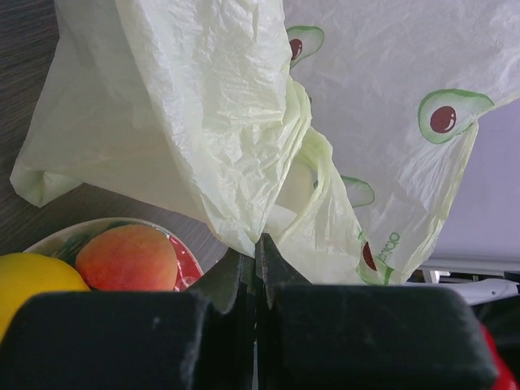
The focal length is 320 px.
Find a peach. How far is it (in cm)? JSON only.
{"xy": [131, 257], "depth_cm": 23.1}
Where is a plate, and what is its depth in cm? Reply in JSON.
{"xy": [62, 245], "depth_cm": 23.5}
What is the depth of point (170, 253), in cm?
26.2
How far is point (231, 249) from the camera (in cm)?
11.5
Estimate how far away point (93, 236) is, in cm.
25.5
